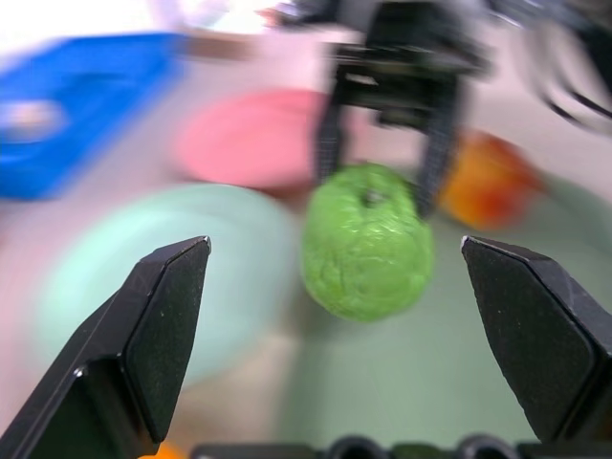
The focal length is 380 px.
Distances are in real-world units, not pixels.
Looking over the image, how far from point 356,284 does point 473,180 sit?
152mm

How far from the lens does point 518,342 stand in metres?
0.08

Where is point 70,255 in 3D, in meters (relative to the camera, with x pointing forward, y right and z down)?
(0.307, -0.194, 0.021)

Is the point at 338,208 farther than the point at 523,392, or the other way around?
the point at 338,208

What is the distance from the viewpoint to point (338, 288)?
0.17 m

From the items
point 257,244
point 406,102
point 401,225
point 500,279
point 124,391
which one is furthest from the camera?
point 257,244

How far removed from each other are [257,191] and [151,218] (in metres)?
0.10

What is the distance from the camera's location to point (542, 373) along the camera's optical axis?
0.232 feet

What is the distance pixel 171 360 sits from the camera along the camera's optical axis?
75 millimetres

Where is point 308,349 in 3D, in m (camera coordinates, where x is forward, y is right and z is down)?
(0.235, 0.001, 0.074)

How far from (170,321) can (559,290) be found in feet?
0.24

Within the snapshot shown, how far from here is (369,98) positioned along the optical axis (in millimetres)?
202

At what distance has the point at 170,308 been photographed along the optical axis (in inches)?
2.96

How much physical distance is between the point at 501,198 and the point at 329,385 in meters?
0.17

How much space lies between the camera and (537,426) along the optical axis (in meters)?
0.07

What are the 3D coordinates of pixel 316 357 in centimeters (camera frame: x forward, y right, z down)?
(23.1, 0.7, 7.7)

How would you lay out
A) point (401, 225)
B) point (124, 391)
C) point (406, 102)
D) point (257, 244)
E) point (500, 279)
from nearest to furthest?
point (124, 391) → point (500, 279) → point (401, 225) → point (406, 102) → point (257, 244)

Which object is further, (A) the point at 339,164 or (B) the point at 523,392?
(A) the point at 339,164

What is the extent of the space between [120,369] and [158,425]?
17 millimetres

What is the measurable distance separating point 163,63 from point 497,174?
1.663 feet

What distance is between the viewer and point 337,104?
0.20m

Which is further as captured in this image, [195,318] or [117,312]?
[195,318]

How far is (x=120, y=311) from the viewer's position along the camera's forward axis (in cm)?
6.6
